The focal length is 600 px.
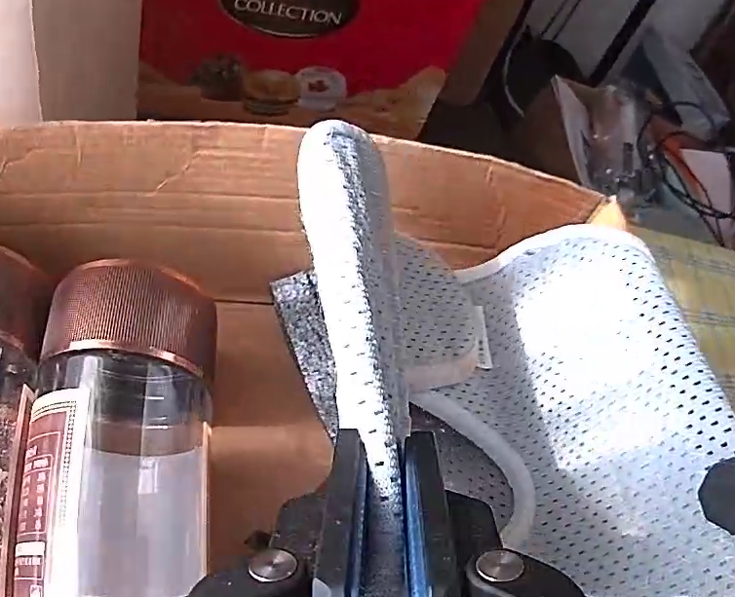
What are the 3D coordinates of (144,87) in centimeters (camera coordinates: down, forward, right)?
(-19.5, 50.7, -20.7)

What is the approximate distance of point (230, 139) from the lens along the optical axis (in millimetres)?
205

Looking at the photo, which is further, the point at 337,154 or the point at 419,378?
the point at 419,378

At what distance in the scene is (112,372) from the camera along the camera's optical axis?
0.172 metres

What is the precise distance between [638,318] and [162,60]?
1.523ft

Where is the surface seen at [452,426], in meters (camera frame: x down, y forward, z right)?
(0.040, 0.186, 0.027)

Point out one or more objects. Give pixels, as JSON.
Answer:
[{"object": "white mesh brace", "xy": [620, 406]}]

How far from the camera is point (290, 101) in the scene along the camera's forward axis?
21.61 inches

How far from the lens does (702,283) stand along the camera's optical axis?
0.374 m

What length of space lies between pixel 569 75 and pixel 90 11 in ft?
2.592

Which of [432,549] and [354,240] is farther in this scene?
[354,240]

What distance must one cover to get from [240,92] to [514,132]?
1.280 ft

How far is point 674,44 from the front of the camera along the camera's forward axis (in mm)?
939

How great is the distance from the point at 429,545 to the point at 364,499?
1.7 cm

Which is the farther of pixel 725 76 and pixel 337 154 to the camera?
pixel 725 76

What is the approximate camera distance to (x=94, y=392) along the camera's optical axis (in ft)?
0.547

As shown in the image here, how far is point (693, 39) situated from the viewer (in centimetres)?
96.3

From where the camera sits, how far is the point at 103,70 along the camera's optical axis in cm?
32.4
